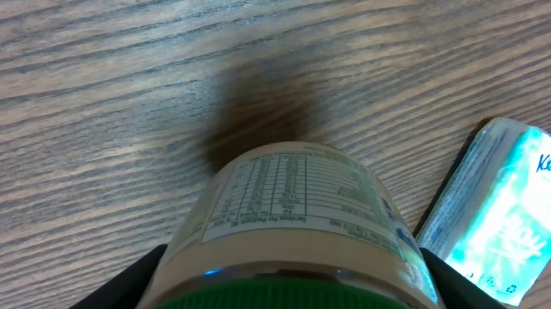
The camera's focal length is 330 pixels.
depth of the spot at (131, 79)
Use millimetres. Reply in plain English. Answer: Estimated at 124 mm.
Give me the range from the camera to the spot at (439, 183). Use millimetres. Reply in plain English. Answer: Looks like 151 mm.
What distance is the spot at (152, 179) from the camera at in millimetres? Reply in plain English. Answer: Roughly 136 mm from the viewpoint.
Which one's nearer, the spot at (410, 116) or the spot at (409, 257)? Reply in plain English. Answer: The spot at (409, 257) is nearer the lens.
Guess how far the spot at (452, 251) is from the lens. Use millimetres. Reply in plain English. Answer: That's 135 mm.
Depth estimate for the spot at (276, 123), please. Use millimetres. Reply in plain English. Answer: It's about 134 mm away.
